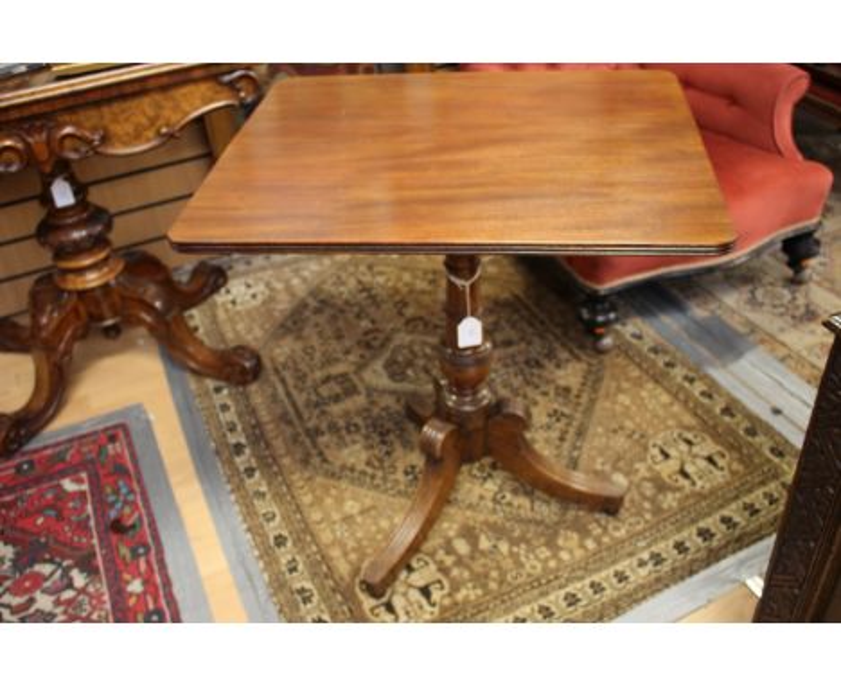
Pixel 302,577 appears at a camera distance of 202.8 cm.
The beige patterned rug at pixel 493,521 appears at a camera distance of 210.0 cm.
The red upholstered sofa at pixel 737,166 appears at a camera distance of 240.9 cm.
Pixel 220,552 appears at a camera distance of 207.9 cm.
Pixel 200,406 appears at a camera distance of 238.3 cm.
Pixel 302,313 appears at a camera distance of 263.1 cm.
